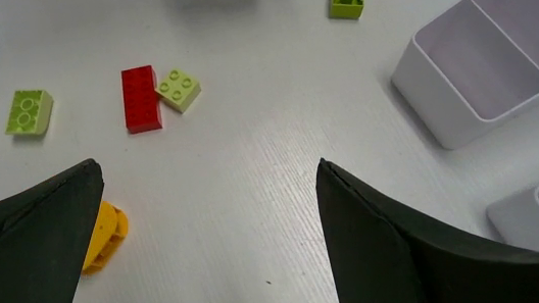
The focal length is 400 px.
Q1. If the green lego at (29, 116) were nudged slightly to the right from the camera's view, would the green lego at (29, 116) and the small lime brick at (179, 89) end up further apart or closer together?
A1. Closer together.

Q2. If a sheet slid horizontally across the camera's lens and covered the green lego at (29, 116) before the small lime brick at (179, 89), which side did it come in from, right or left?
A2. Left.

